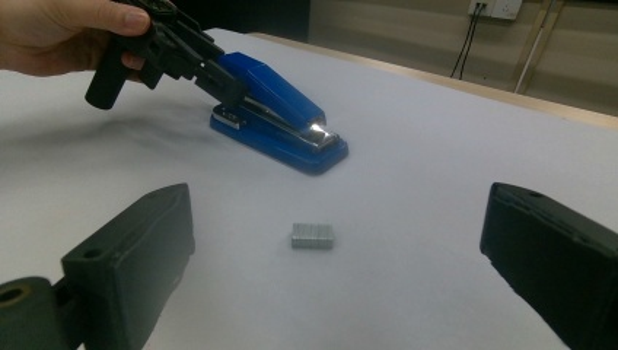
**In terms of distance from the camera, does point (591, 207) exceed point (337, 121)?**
Nope.

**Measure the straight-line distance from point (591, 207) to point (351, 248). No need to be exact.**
About 17 cm.

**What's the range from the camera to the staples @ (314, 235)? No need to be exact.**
About 19 cm.

